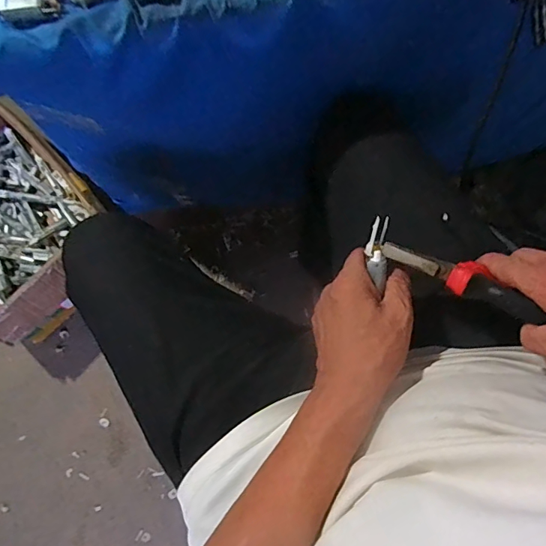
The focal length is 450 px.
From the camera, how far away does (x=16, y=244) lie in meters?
0.98

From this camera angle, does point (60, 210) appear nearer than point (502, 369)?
No

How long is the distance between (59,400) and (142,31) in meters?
0.79

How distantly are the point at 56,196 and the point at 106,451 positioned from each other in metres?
0.55

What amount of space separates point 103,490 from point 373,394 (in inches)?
31.81

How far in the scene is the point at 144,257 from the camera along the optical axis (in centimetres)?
50.0

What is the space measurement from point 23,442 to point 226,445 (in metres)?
0.75

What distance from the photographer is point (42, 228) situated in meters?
1.00

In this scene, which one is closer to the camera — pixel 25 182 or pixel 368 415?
pixel 368 415

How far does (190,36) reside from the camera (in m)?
0.42

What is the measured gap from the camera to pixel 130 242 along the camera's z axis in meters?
0.50

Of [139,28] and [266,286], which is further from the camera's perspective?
[266,286]

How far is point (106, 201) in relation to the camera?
87.9cm

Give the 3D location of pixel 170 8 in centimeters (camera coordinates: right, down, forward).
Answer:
(-8.4, -21.7, 39.6)

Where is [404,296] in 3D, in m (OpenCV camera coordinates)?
(0.098, 0.018, 0.333)

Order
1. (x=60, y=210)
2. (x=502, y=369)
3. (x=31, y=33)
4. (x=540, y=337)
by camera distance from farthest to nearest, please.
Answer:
(x=60, y=210), (x=31, y=33), (x=502, y=369), (x=540, y=337)

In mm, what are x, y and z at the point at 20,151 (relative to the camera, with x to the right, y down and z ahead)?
(-552, -264, 1044)

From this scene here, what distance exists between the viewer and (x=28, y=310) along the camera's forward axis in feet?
2.68

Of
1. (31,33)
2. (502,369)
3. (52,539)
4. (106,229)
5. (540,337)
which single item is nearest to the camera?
(540,337)

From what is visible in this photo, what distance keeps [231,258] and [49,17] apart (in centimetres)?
63.9

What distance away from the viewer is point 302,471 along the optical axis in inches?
11.23

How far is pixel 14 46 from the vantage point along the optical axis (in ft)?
1.32

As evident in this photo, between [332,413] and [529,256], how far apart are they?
0.18 m
